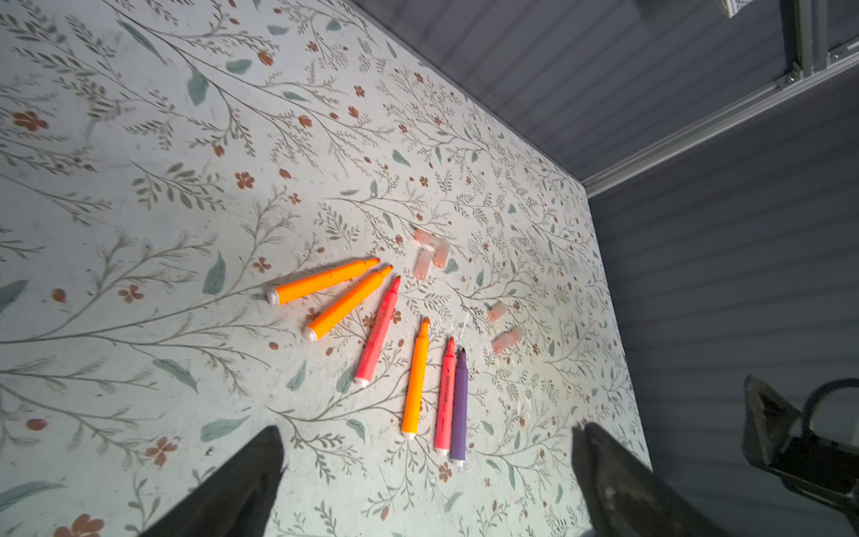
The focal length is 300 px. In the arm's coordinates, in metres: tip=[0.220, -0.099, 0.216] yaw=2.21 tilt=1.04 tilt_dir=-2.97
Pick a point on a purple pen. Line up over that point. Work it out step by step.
Purple pen: pixel (461, 381)
Spot straight below the gripper: (270, 424)
Gap right in the image ≈ 0.204 m
Gap up in the image ≈ 0.039 m
Image right, in the arm's axes = (cos(yaw), sin(yaw)) = (cos(2.21), sin(2.21)) = (-0.597, 0.803)
Image up, in the arm's axes = (-sin(yaw), cos(yaw)) = (-0.803, -0.597)
Move = gap right × image right + gap up × image up = 0.204 × (-0.597, 0.803) + 0.039 × (-0.803, -0.597) = (-0.153, 0.141) m
Target = tip + move = (0.220, -0.099) + (-0.153, 0.141) = (0.067, 0.042) m
Length of the move = √((-0.153)² + 0.141²) = 0.208 m
Lined up already (within 0.02 m)? 0.208 ≥ 0.02, so no
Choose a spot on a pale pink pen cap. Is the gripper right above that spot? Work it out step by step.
Pale pink pen cap: pixel (422, 269)
Spot straight below the gripper: (270, 424)
Gap right in the image ≈ 0.147 m
Gap up in the image ≈ 0.164 m
Image right, in the arm's axes = (cos(yaw), sin(yaw)) = (cos(2.21), sin(2.21)) = (-0.597, 0.803)
Image up, in the arm's axes = (-sin(yaw), cos(yaw)) = (-0.803, -0.597)
Move = gap right × image right + gap up × image up = 0.147 × (-0.597, 0.803) + 0.164 × (-0.803, -0.597) = (-0.219, 0.020) m
Target = tip + move = (0.220, -0.099) + (-0.219, 0.020) = (0.001, -0.079) m
Length of the move = √((-0.219)² + 0.020²) = 0.220 m
Lined up (within 0.02 m)? 0.220 ≥ 0.02, so no
